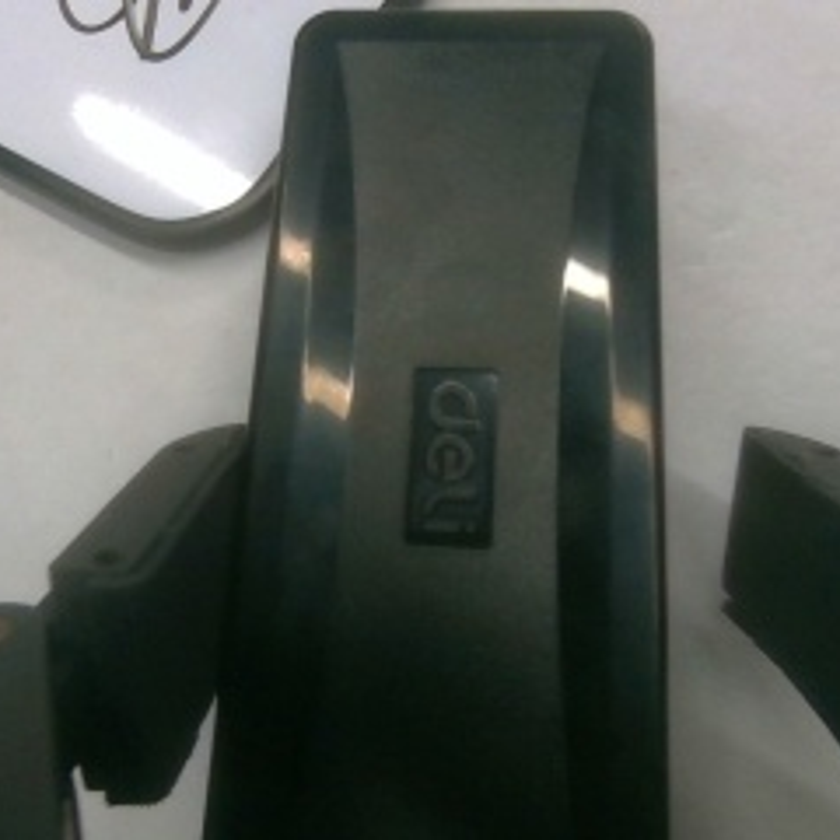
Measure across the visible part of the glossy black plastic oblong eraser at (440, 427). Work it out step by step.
Real size ~ 4.8 cm
Edges: (253, 427), (659, 427)
Size in pixels = 659 - 253 = 406 px
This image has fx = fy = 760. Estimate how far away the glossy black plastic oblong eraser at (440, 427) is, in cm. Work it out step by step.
Depth = focal length * real size / size in pixels = 760 * 4.8 / 406 = 9.0 cm
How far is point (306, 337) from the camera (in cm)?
8.4
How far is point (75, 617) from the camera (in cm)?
6.2
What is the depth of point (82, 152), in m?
0.130
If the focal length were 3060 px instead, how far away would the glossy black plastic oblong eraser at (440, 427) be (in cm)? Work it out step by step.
Depth = focal length * real size / size in pixels = 3060 * 4.8 / 406 = 36.2 cm
